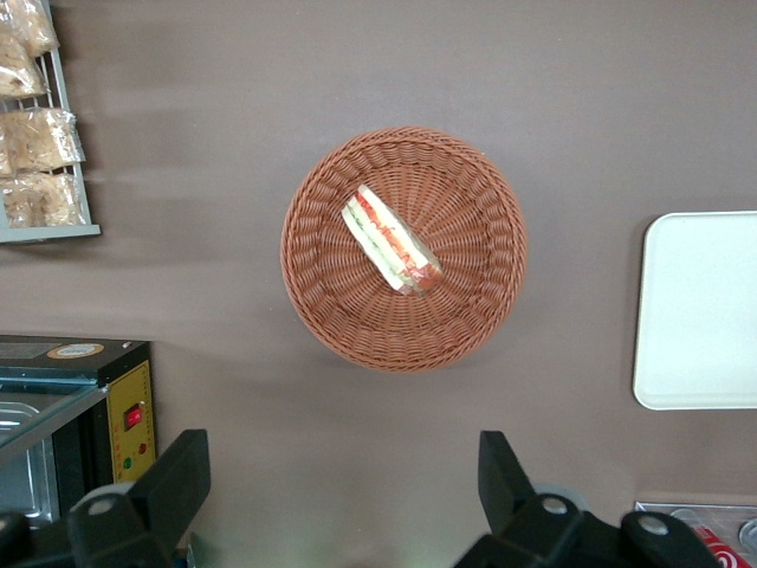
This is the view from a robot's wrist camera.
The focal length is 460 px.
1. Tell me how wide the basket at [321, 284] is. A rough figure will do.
Maybe 293 mm.
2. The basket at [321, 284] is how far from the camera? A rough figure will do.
It's about 595 mm away.
